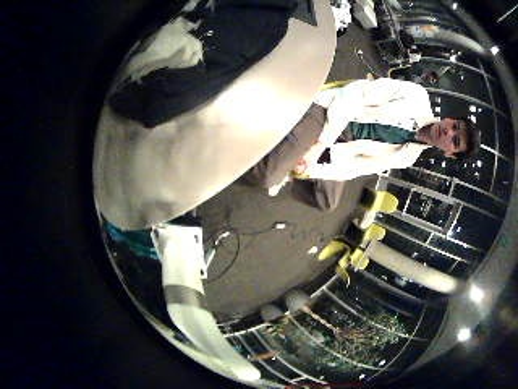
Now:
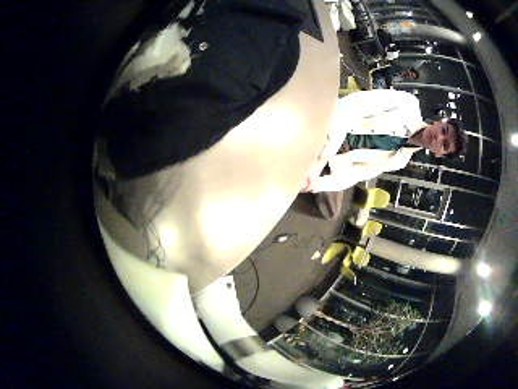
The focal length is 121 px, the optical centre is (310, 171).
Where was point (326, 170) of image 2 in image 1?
[325, 158]
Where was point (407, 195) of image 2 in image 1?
[416, 204]
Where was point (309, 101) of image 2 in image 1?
[291, 72]
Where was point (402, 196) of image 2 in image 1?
[411, 205]
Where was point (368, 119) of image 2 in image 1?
[373, 108]
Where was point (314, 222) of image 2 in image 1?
[315, 216]
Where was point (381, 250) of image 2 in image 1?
[380, 256]
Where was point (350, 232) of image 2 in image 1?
[352, 233]
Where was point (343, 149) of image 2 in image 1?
[345, 138]
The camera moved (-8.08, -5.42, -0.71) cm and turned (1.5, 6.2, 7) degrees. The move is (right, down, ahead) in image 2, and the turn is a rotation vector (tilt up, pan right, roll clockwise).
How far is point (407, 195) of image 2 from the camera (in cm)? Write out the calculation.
Match in image 1: (416, 204)
Lens distortion: too large to triangulate
Estimated depth ≈ 369.3 cm
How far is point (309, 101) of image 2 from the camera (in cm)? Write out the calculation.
Match in image 1: (291, 72)
Lens distortion: too large to triangulate
Estimated depth ≈ 20.3 cm
